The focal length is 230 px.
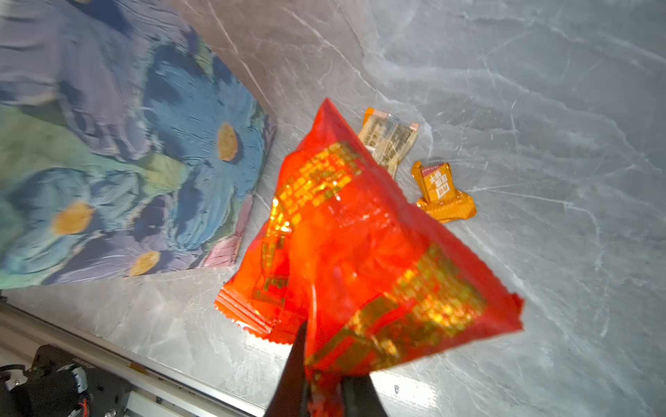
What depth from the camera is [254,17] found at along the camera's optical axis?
43.2 centimetres

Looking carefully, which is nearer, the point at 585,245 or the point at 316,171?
the point at 316,171

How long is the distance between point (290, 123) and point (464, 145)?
24.8 cm

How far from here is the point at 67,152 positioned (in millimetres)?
117

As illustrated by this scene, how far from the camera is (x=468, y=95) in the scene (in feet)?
1.022

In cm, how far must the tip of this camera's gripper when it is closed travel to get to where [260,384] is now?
28.0

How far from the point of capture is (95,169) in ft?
0.437

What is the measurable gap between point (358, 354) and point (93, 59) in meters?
0.172

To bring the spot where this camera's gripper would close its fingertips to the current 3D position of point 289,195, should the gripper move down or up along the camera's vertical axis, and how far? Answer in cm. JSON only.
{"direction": "up", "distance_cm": 5.2}

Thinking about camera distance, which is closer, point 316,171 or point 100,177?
point 316,171

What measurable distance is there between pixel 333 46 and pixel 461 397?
468 millimetres

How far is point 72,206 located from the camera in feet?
0.424

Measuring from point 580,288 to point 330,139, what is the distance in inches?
13.08

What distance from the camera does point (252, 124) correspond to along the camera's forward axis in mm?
290

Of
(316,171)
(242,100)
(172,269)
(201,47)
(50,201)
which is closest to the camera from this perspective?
(316,171)

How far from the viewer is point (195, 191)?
21.2 centimetres

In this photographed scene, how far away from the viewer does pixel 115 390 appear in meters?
0.343

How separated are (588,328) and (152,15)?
446mm

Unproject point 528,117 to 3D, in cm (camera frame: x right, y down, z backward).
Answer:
(25.2, -9.8, -28.9)

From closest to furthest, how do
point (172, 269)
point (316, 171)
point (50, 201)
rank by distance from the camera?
point (316, 171) → point (50, 201) → point (172, 269)

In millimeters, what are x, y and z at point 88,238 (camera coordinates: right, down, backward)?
(-146, 21, -144)

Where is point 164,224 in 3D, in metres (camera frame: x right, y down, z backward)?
(-0.132, 0.017, -0.192)

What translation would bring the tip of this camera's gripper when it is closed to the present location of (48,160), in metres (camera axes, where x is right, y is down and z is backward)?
(-0.132, -0.069, -0.018)

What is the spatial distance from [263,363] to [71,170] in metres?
0.287

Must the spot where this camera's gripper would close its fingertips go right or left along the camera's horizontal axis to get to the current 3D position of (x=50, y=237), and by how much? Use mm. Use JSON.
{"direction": "left", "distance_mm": 147}

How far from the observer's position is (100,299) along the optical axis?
389 mm
